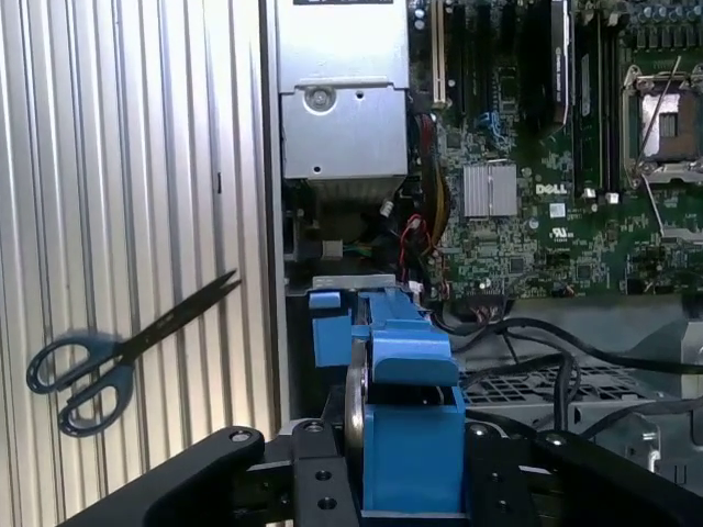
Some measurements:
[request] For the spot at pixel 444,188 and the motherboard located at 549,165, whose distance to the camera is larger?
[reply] the motherboard located at 549,165
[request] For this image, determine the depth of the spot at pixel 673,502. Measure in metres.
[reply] approx. 0.081 m
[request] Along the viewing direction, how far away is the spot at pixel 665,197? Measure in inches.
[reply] approx. 14.4 in
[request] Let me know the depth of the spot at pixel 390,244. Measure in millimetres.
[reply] approx. 311 mm
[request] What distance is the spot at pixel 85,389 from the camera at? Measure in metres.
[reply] approx. 0.374 m
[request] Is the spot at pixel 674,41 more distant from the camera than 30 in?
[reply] no
